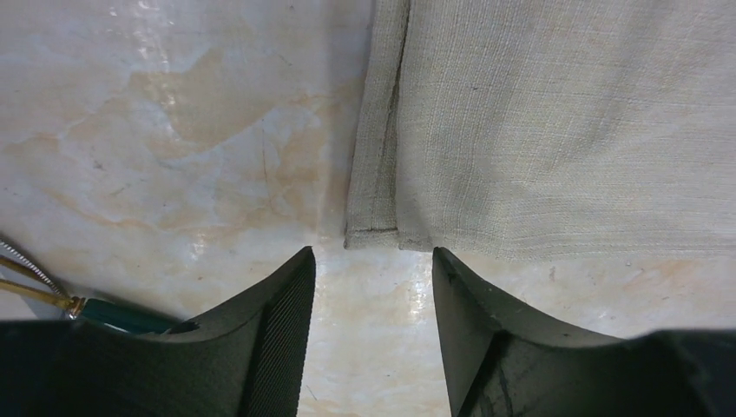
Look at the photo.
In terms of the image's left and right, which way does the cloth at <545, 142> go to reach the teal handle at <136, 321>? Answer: left
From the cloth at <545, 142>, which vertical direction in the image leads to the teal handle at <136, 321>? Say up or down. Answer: down
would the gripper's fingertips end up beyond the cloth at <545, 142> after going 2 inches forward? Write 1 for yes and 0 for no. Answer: 1
